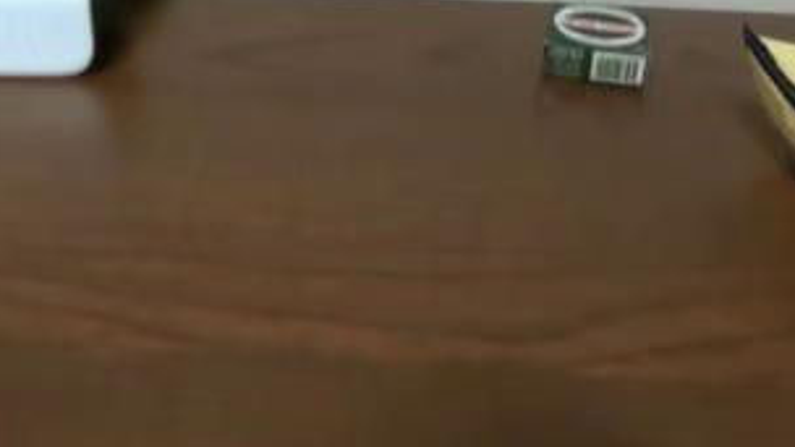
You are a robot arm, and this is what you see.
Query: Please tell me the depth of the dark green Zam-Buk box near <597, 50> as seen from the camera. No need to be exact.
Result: Approximately 51 cm.
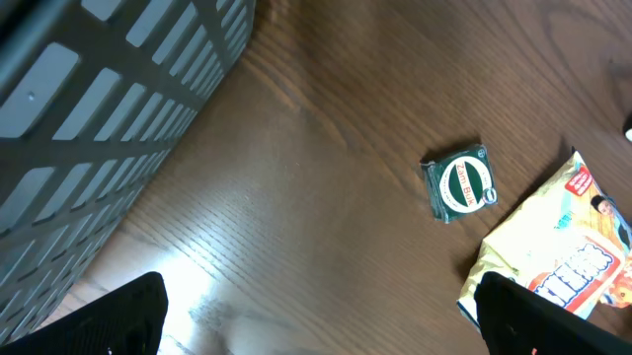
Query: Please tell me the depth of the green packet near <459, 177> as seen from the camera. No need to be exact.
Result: Approximately 32 cm.
